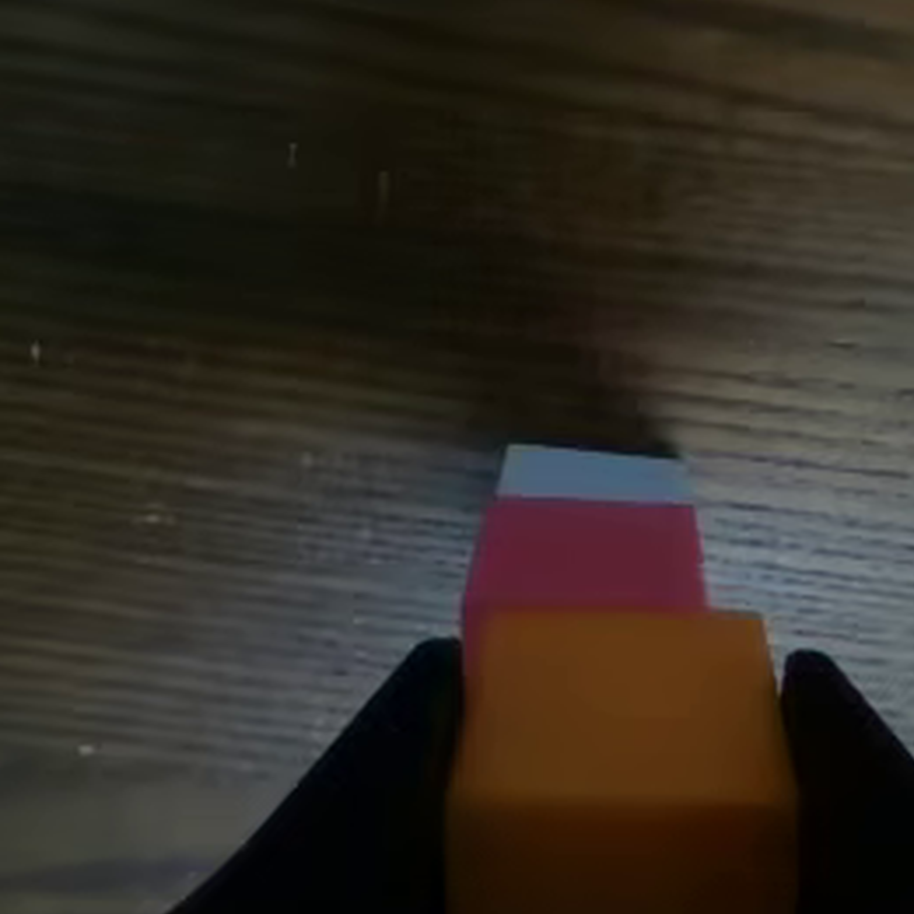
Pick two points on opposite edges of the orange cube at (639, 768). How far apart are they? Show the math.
Real size ≈ 2.4 cm
Endpoints: (457, 768), (789, 768)
Size in the image = 789 - 457 = 332 px
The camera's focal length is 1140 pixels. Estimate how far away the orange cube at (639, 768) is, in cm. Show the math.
Distance = focal length · real size / size in the image = 1140 · 2.4 / 332 = 8.2 cm
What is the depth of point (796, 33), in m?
0.154
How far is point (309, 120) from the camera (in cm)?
15.7
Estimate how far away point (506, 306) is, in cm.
16.3
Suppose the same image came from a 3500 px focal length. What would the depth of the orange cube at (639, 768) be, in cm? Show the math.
Distance = focal length · real size / size in the image = 3500 · 2.4 / 332 = 25.3 cm
